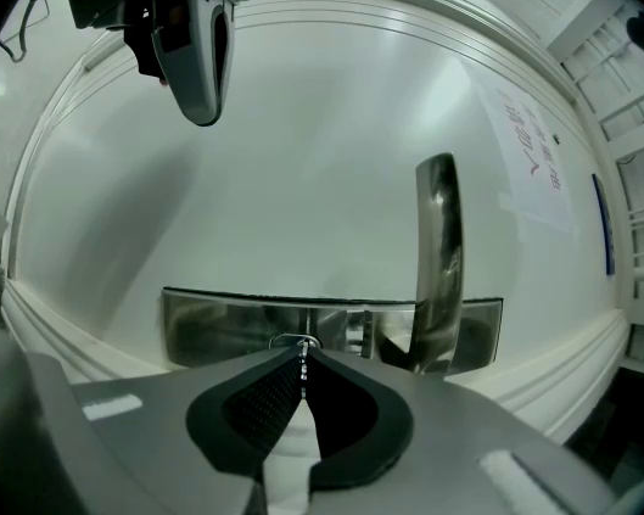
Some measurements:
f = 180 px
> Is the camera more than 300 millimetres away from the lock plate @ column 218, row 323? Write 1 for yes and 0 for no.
0
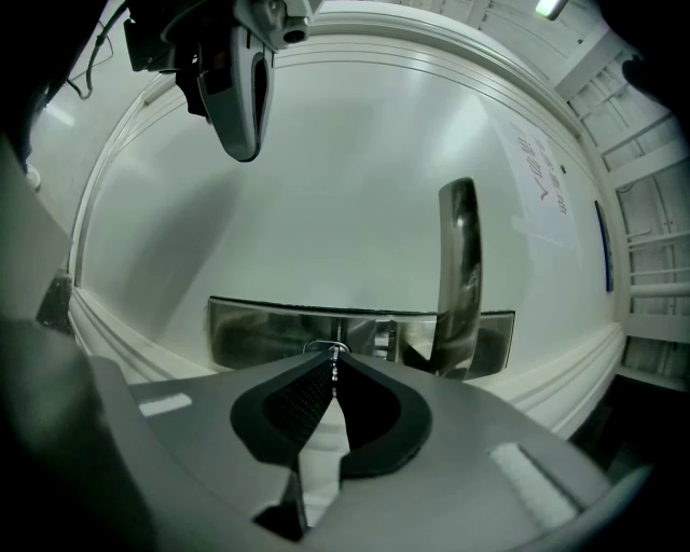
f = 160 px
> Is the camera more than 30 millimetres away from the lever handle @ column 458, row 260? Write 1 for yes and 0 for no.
1
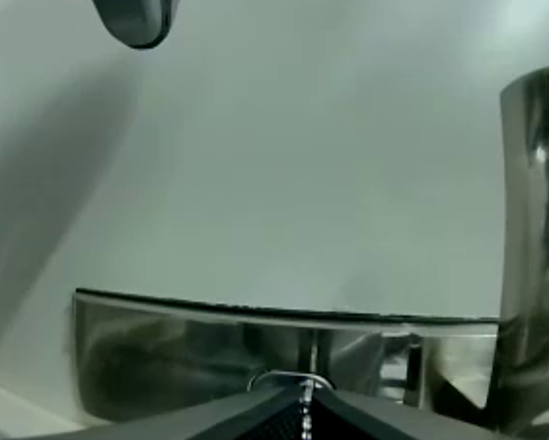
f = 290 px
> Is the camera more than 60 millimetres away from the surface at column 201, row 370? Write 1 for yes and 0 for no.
1
